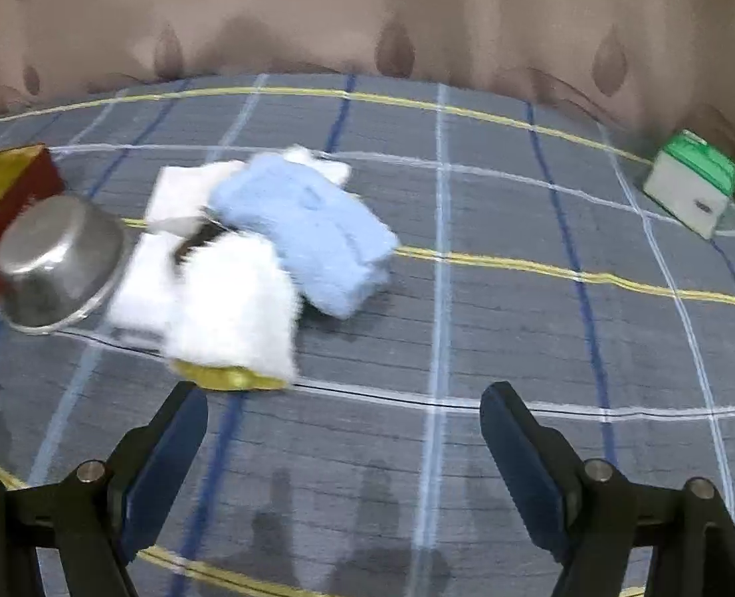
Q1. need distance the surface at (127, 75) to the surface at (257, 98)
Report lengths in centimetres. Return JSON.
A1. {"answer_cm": 22.4}

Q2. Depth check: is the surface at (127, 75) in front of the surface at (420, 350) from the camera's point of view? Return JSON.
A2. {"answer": false}

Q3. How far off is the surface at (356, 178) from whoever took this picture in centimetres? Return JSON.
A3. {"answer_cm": 32.8}

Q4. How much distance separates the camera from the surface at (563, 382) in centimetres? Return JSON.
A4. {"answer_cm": 22.0}

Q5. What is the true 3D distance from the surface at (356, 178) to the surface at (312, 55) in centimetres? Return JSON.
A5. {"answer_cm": 21.1}

